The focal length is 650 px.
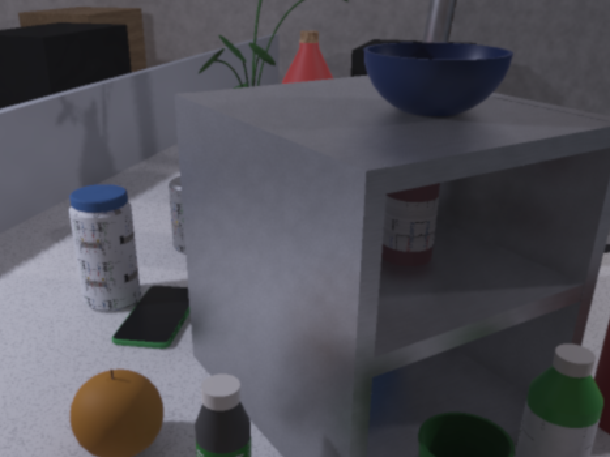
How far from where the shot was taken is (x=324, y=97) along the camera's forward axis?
0.632m

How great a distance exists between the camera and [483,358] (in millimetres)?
705

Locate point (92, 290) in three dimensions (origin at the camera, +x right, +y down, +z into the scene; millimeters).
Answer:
(-274, 80, 829)

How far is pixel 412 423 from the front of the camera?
2.010 ft

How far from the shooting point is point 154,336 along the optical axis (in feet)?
2.534

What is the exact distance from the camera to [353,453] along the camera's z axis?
0.487 metres

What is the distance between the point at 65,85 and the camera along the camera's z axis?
93.48 inches

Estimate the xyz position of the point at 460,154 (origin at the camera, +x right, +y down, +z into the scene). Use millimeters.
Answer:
(103, -48, 446)

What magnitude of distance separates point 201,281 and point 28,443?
0.753 feet

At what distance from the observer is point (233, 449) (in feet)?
1.608

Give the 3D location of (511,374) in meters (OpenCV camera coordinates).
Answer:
(0.214, 0.151, 0.675)

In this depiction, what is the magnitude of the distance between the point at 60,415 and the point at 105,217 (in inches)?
10.04

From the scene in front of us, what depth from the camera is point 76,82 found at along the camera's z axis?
2.431 m

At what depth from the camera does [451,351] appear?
2.411ft

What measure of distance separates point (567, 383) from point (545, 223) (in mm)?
156
